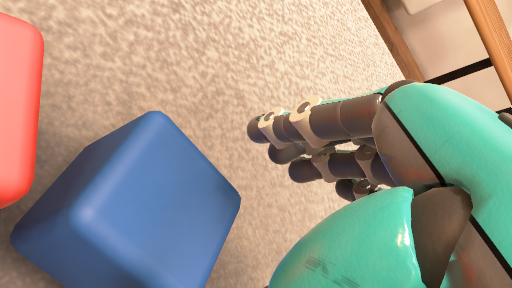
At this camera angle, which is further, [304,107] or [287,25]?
[287,25]

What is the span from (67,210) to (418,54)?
286.5 centimetres

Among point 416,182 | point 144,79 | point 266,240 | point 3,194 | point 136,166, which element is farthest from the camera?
point 266,240

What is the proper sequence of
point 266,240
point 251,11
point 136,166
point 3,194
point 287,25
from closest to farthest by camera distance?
point 3,194, point 136,166, point 266,240, point 251,11, point 287,25

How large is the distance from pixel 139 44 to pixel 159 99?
0.03m

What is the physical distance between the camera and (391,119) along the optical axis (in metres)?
0.08

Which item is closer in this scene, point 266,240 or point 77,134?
point 77,134

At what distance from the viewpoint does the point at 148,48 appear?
0.21m

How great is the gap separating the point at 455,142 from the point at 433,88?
20mm

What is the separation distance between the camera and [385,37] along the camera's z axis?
7.840 feet

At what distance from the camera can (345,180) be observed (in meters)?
0.14

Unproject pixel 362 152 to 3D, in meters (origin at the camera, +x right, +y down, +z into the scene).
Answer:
(0.032, 0.003, 0.125)

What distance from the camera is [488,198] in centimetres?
5.2

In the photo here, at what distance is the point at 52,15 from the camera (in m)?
0.17

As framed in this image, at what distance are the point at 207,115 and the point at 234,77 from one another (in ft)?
0.13

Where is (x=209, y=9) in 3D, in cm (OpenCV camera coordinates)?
(-2.8, -8.2, 25.4)

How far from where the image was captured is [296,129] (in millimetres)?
115

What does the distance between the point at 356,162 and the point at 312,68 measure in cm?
21.9

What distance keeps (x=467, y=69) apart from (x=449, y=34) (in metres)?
0.73

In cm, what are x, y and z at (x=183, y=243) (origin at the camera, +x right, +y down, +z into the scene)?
(-2.2, 3.0, 12.8)

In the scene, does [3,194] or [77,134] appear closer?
[3,194]

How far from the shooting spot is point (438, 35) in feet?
8.43

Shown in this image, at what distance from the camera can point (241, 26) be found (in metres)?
0.28
